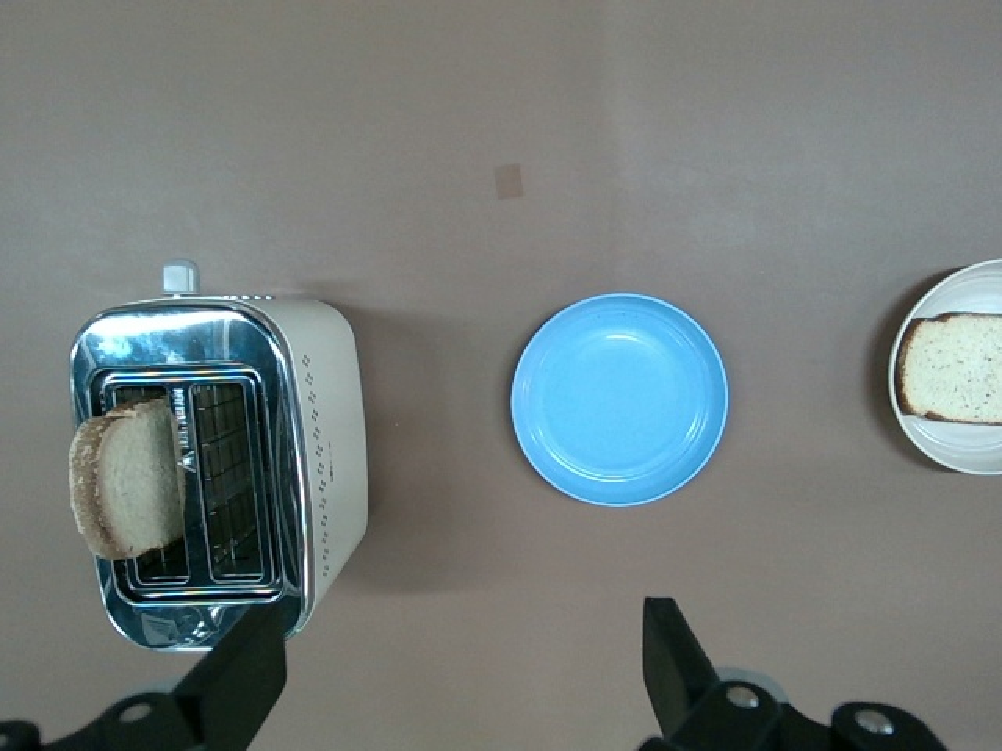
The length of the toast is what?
roughly 9.8 centimetres
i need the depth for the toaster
roughly 42.6 centimetres
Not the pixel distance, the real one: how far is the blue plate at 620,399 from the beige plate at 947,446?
roughly 31.3 centimetres
